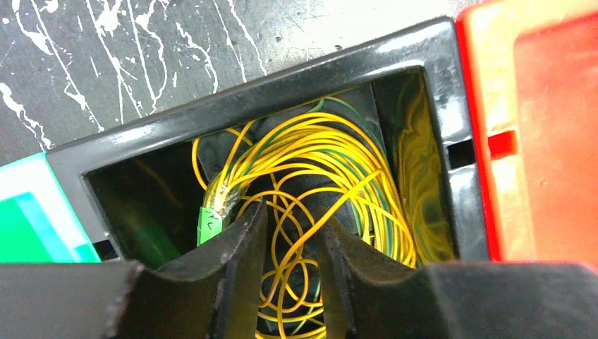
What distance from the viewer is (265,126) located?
0.154 m

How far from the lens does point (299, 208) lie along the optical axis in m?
0.164

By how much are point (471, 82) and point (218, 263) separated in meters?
0.076

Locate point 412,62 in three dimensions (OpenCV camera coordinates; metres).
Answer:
(0.029, -0.027, 0.075)

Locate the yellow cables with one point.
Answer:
[331,162]

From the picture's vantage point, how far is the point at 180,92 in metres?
0.160

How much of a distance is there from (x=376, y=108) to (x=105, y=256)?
0.127 metres

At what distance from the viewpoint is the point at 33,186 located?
9.3cm

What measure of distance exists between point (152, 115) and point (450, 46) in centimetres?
8.0

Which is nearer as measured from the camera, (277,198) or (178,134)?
(178,134)

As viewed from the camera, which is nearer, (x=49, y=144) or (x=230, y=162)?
(x=230, y=162)

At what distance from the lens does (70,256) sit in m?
0.100

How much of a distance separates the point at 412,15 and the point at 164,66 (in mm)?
124

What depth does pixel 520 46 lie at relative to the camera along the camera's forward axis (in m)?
0.137

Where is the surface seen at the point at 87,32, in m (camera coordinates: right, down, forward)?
(-0.106, -0.072, 0.155)

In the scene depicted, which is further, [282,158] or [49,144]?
[49,144]

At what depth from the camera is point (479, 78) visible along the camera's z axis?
0.239 ft

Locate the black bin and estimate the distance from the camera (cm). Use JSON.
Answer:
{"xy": [247, 99], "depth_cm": 8.2}

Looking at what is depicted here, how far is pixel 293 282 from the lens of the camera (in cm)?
17.3
